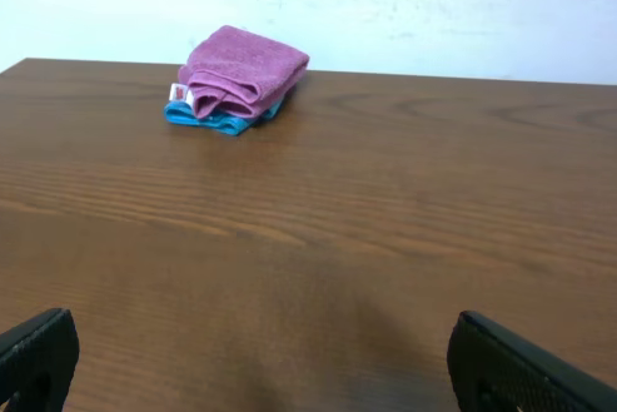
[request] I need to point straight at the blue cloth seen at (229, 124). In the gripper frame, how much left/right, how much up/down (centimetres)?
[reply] 3.4cm to the left, 6.7cm down
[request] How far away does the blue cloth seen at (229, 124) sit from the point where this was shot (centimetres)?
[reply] about 46.2cm
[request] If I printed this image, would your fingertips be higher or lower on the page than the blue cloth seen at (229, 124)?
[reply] lower
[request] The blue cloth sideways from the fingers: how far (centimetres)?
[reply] 3.4cm to the left
